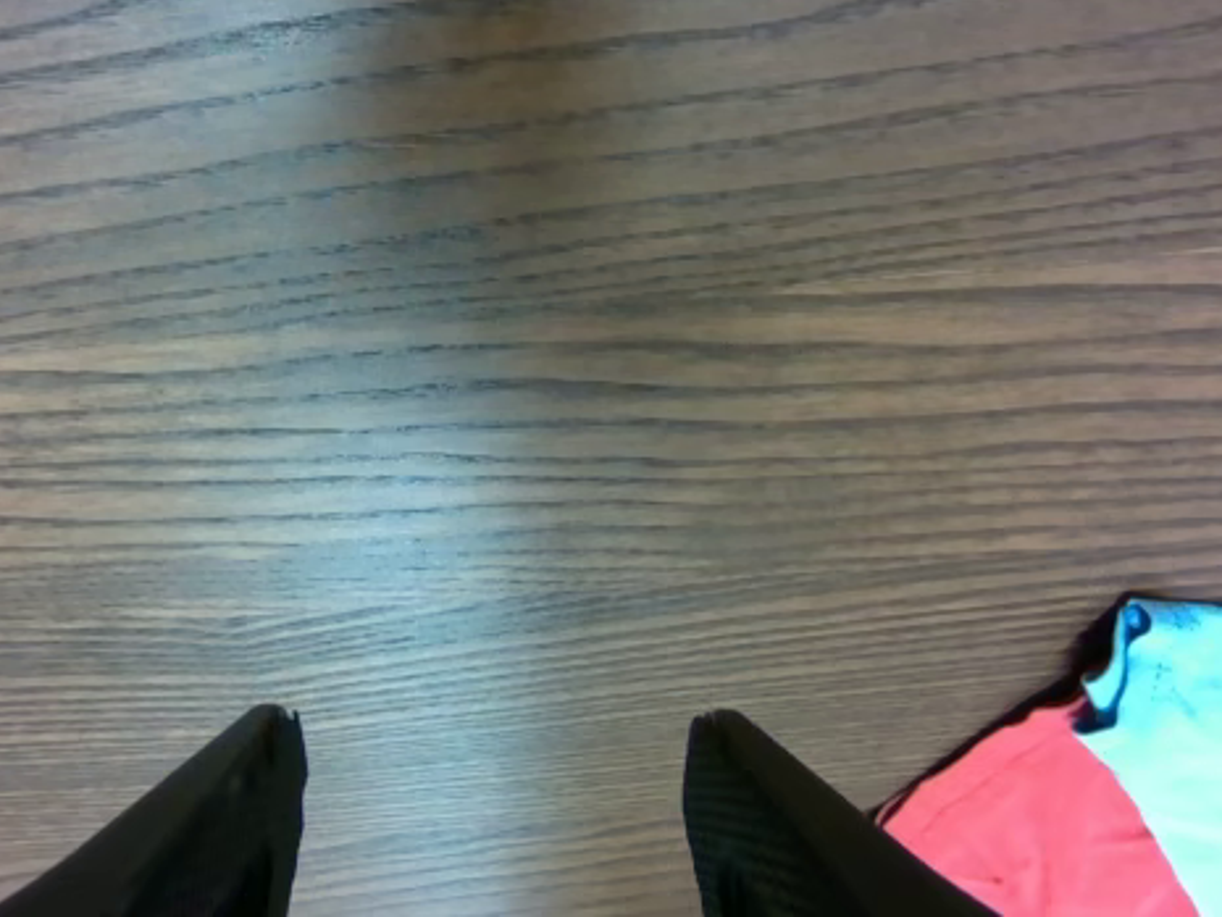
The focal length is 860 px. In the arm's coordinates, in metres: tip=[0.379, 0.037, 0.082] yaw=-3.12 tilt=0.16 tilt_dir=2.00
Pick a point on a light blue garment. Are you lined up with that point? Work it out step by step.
Light blue garment: at (1215, 694)
Going straight down, the gripper lands at: (466, 375)
Gap right in the image ≈ 0.184 m
Gap up in the image ≈ -0.086 m
Image right, in the arm's axes = (cos(yaw), sin(yaw)) = (cos(-3.12), sin(-3.12)) = (-1.000, -0.022)
Image up, in the arm's axes = (-sin(yaw), cos(yaw)) = (0.022, -1.000)
Move = gap right × image right + gap up × image up = 0.184 × (-1.000, -0.022) + (-0.086) × (0.022, -1.000) = (-0.186, 0.082) m
New position = tip + move = (0.379, 0.037) + (-0.186, 0.082) = (0.193, 0.119) m
Distance to move = √((-0.186)² + 0.082²) = 0.203 m
Lined up (within 0.02 m)? 0.203 ≥ 0.02, so no
